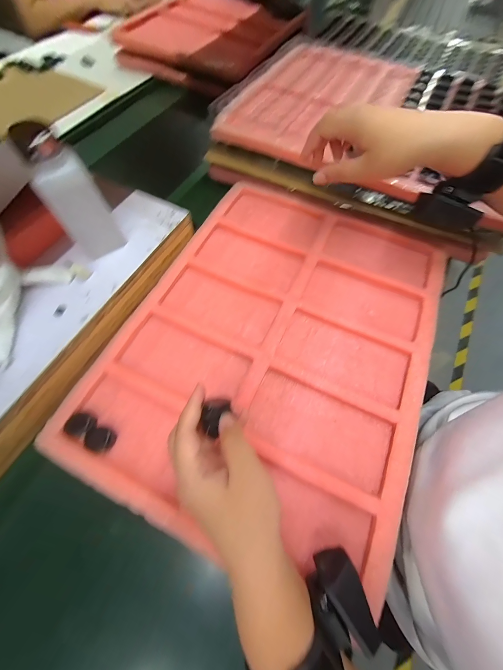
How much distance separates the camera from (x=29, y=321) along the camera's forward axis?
0.297m

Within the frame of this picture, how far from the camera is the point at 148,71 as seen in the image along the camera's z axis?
0.683 meters

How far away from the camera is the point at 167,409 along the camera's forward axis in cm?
30.2

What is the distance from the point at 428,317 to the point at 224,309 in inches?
11.18

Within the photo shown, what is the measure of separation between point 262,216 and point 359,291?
0.683 ft

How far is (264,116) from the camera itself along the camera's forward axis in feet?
1.397

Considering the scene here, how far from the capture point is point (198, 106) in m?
0.693

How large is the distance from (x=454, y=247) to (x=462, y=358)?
0.986 metres

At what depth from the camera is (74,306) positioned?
30.7 centimetres

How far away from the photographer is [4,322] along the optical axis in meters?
0.278

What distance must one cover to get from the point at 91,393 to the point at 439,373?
1312 millimetres

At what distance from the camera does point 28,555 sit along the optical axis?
439mm

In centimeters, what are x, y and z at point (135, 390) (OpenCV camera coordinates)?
(-14.1, 6.7, 31.2)

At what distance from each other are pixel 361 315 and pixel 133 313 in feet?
1.037

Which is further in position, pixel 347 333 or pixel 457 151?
pixel 347 333

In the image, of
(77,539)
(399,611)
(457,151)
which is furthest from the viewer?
(77,539)

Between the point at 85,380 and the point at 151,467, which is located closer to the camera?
the point at 151,467

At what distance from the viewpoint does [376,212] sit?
0.411 m

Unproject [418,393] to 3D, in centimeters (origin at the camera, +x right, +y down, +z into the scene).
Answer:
(19.8, 6.9, 30.6)

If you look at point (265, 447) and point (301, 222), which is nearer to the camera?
point (265, 447)

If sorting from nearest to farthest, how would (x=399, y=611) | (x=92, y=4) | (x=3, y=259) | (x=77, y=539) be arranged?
(x=3, y=259), (x=399, y=611), (x=77, y=539), (x=92, y=4)

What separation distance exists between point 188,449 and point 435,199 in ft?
1.196

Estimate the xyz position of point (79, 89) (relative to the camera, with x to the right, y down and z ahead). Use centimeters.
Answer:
(-43.0, -61.5, 64.6)
